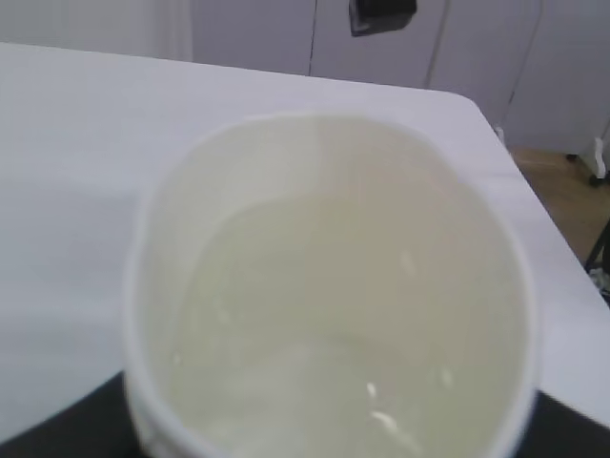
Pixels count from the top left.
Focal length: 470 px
What depth does the camera see pixel [605, 136] at? Answer in a sentence. Answer: The depth is 1.79 meters.
What's the depth of pixel [324, 18] in this frame? Tell me briefly. Answer: About 1.41 meters.
Between pixel [585, 180] and pixel [187, 82], what's closest to the camera? Answer in a sentence. Answer: I'd say pixel [187, 82].
am i right that pixel [588, 93] is further from camera than pixel [162, 102] Answer: Yes
What distance separates pixel [585, 223] from the camera? Answer in a sentence. Answer: Its depth is about 1.56 meters.
How far off is pixel [605, 136] from pixel [585, 180]? Tell me briefly. Answer: roughly 0.18 meters
Measure the straight-line distance from pixel [162, 102] to pixel [187, 82]. Tell me briefly. Answer: About 0.05 meters, straight-line.
How far apart are pixel [324, 18] and pixel [585, 223] in real space, point to point? Tell me briefly. Answer: About 1.07 meters.
